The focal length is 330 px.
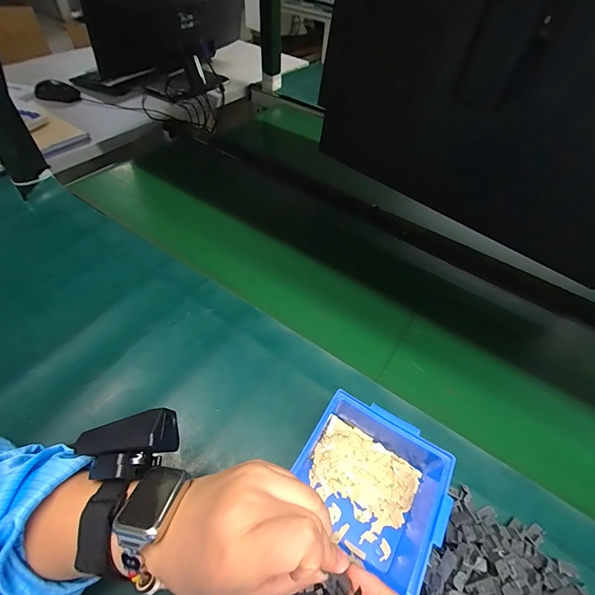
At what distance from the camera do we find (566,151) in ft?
1.366

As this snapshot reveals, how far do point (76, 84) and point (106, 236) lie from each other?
1.950ft

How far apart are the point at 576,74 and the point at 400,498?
0.498 meters

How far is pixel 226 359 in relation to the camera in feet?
1.384

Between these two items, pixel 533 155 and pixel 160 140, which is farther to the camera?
pixel 160 140

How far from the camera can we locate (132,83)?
87.6cm

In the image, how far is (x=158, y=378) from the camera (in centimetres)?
39.6

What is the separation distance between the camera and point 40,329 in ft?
1.401

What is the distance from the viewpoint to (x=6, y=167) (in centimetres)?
58.2

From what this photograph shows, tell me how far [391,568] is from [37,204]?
0.707m

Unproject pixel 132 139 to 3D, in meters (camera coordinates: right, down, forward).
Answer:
(-0.385, -0.368, 0.776)

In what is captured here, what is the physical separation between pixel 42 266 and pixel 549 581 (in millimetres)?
686

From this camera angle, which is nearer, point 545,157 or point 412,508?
point 412,508

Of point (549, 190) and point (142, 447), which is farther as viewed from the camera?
point (549, 190)

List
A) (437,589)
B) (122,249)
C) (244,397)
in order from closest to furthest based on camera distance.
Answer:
(437,589) < (244,397) < (122,249)

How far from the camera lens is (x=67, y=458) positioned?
0.254 metres

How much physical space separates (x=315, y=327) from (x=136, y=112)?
2.475 feet

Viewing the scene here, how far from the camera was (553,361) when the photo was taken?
21.76 inches

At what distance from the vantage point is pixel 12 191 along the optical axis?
562mm

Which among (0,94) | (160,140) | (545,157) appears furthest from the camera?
(160,140)

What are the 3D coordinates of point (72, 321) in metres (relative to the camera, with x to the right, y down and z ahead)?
(-0.295, 0.032, 0.436)

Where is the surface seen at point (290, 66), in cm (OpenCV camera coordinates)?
(-2.4, -80.3, 115.8)

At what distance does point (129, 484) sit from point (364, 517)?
0.711 ft
